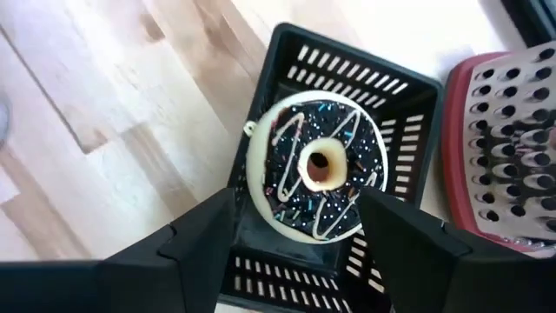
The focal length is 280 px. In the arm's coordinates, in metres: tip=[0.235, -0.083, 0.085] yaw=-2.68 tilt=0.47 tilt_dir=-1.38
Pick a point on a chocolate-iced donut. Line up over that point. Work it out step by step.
Chocolate-iced donut: pixel (317, 165)
Where the gripper would land: (289, 196)
Gap right in the picture: about 0.018 m
Gap up in the picture: about 0.016 m
Picture right, in the arm's axes = (cos(yaw), sin(yaw)) = (cos(-2.68), sin(-2.68)) = (-0.895, -0.445)
Picture up, in the arm's axes = (-sin(yaw), cos(yaw)) = (0.445, -0.895)
Move = gap right * picture right + gap up * picture up = 0.018 * (-0.895, -0.445) + 0.016 * (0.445, -0.895) = (-0.009, -0.022) m
Goal = tip + move = (0.235, -0.083) + (-0.009, -0.022) = (0.226, -0.105) m
Length of the move = sqrt((-0.009)^2 + (-0.022)^2) = 0.024 m
Lined up before moving (within 0.02 m)? 0.024 >= 0.02, so no
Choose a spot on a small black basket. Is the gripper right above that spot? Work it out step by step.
Small black basket: pixel (408, 96)
Where the gripper would land: (289, 196)
Gap right in the picture: about 0.089 m
Gap up in the picture: about 0.064 m
Picture right, in the arm's axes = (cos(yaw), sin(yaw)) = (cos(-2.68), sin(-2.68)) = (-0.895, -0.445)
Picture up, in the arm's axes = (-sin(yaw), cos(yaw)) = (0.445, -0.895)
Move = gap right * picture right + gap up * picture up = 0.089 * (-0.895, -0.445) + 0.064 * (0.445, -0.895) = (-0.051, -0.097) m
Goal = tip + move = (0.235, -0.083) + (-0.051, -0.097) = (0.184, -0.180) m
Length of the move = sqrt((-0.051)^2 + (-0.097)^2) = 0.110 m
Lined up (within 0.02 m)? 0.110 >= 0.02, so no
